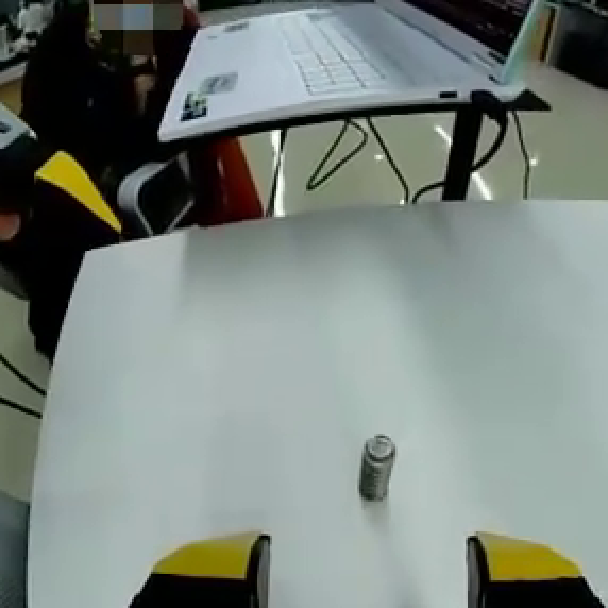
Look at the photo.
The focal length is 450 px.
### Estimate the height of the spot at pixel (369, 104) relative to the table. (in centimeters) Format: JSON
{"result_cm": 13.5}

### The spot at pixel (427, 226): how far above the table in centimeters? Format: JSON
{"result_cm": 0.0}

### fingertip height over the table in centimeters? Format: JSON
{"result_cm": 10.7}

